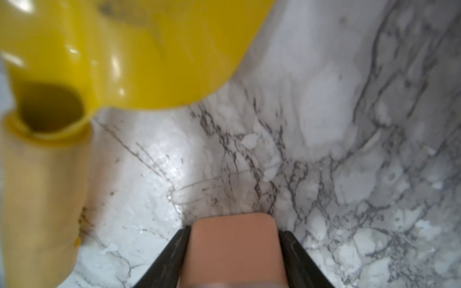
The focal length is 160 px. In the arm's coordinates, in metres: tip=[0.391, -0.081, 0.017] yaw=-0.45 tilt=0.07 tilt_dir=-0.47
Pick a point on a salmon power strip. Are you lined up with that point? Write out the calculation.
Salmon power strip: pixel (234, 251)
Going straight down, the gripper lands at: (232, 230)
Error right in the image ≈ 0.000 m
Error up in the image ≈ 0.009 m, after correcting for the viewing angle (in raw pixels, the point is below the landing spot)
Image right, in the arm's axes = (cos(yaw), sin(yaw)) = (cos(-0.45), sin(-0.45)) = (0.900, -0.435)
Image up, in the arm's axes = (-sin(yaw), cos(yaw)) = (0.435, 0.900)
Move = error right · image right + error up · image up = 0.000 · (0.900, -0.435) + 0.009 · (0.435, 0.900) = (0.004, 0.008) m
Target = tip + move = (0.391, -0.081) + (0.004, 0.008) = (0.395, -0.073) m
Distance to move = √(0.004² + 0.008²) = 0.009 m
Lined up (within 0.02 m)? 0.009 < 0.02, so yes
